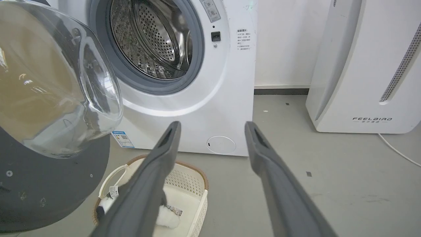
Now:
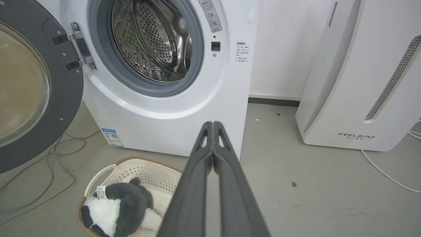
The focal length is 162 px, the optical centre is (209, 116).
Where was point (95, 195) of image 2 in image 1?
[108, 195]
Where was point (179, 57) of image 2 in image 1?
[181, 55]
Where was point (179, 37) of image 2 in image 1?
[180, 33]
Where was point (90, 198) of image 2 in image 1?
[104, 199]
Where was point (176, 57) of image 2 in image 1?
[179, 55]
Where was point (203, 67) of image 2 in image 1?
[205, 60]
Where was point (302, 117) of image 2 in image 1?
[313, 105]
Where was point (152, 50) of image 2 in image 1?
[154, 50]
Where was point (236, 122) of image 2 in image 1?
[244, 114]
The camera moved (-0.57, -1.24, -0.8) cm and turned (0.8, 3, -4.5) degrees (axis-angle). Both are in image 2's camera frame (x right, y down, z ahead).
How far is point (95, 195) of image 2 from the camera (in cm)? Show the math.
In image 1: (108, 195)
Lens distortion: small
Corrected for the turn = (108, 195) rotated by (-0.8, -3, 4.5) degrees = (89, 192)
Parallax in x = 89 - 95 = -6 px, too small to triangulate
Depth ~ 40.8 cm
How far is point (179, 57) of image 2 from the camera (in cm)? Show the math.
In image 1: (181, 55)
Lens distortion: small
Corrected for the turn = (181, 55) rotated by (-0.8, -3, 4.5) degrees = (177, 55)
Parallax in x = 177 - 179 = -2 px, too small to triangulate
Depth ~ 84.1 cm
